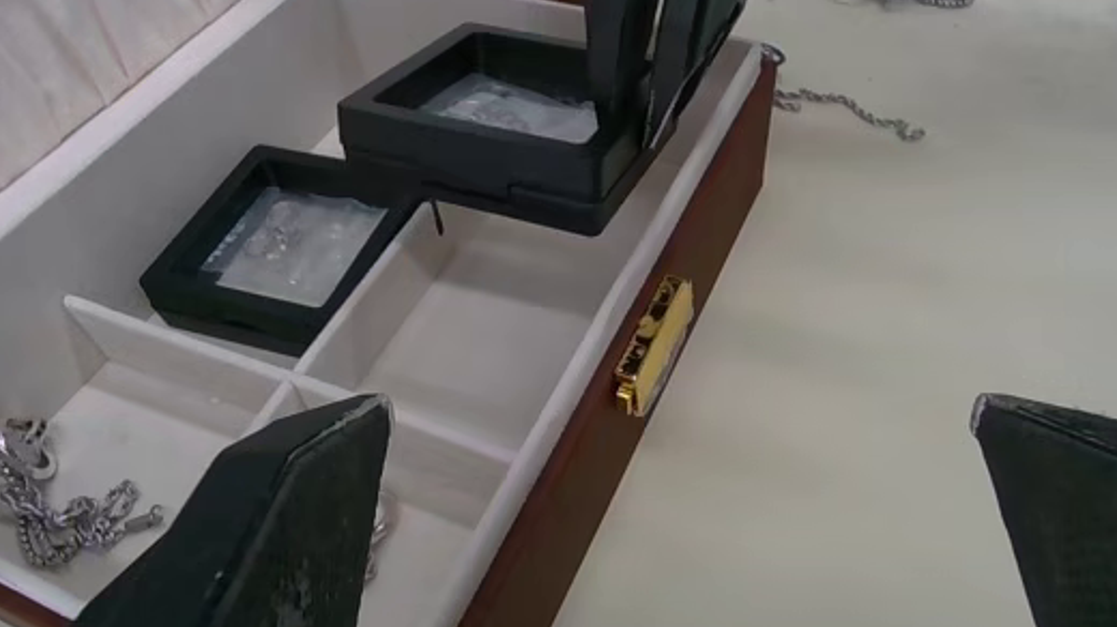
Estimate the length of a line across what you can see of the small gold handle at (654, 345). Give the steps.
Actual size ≈ 3.5 cm
Opposite edges: (623, 408), (687, 281)
Size in pixels = √((687 − 623)² + (408 − 281)²) = 142 px
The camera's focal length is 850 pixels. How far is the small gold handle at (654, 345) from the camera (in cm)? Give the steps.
Distance = focal length × actual size / size in pixels = 850 × 3.5 / 142 = 21.0 cm
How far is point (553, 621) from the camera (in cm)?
21.0
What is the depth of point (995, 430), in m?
0.097
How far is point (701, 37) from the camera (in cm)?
19.8
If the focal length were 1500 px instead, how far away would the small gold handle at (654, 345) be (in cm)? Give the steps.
Distance = focal length × actual size / size in pixels = 1500 × 3.5 / 142 = 37.0 cm
